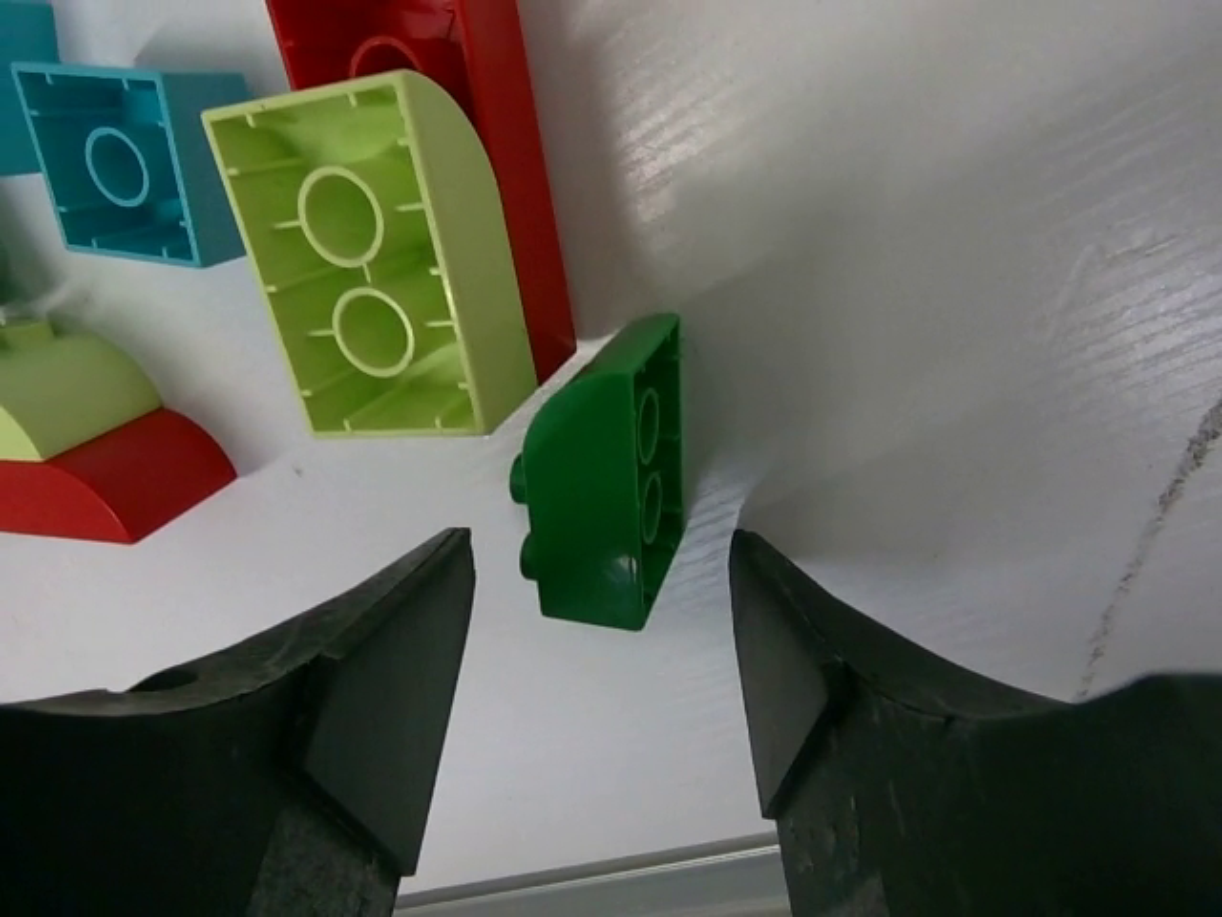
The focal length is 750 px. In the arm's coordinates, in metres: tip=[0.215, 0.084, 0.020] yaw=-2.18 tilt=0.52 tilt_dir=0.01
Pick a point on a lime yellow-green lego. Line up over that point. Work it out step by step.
Lime yellow-green lego: pixel (69, 386)
Spot straight below the gripper: (598, 549)
Gap right in the picture ≈ -0.118 m
Gap up in the picture ≈ 0.025 m
Picture right, in the arm's axes = (cos(yaw), sin(yaw)) = (cos(-2.18), sin(-2.18)) = (-0.572, -0.820)
Picture up, in the arm's axes = (-sin(yaw), cos(yaw)) = (0.820, -0.572)
Move = gap right × picture right + gap up × picture up = -0.118 × (-0.572, -0.820) + 0.025 × (0.820, -0.572) = (0.088, 0.082) m
New position = tip + move = (0.215, 0.084) + (0.088, 0.082) = (0.303, 0.166) m
Length of the move = √(0.088² + 0.082²) = 0.120 m
Lined up to begin with (within 0.02 m)? 0.120 ≥ 0.02, so no
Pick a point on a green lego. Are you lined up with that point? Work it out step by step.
Green lego: pixel (596, 476)
Spot straight below the gripper: (598, 549)
Gap right in the picture ≈ 0.009 m
Gap up in the picture ≈ 0.028 m
Picture right, in the arm's axes = (cos(yaw), sin(yaw)) = (cos(-2.18), sin(-2.18)) = (-0.572, -0.820)
Picture up, in the arm's axes = (-sin(yaw), cos(yaw)) = (0.820, -0.572)
Move = gap right × picture right + gap up × picture up = 0.009 × (-0.572, -0.820) + 0.028 × (0.820, -0.572) = (0.018, -0.023) m
New position = tip + move = (0.215, 0.084) + (0.018, -0.023) = (0.233, 0.061) m
Length of the move = √(0.018² + (-0.023)²) = 0.029 m
Lined up (within 0.02 m)? 0.029 ≥ 0.02, so no
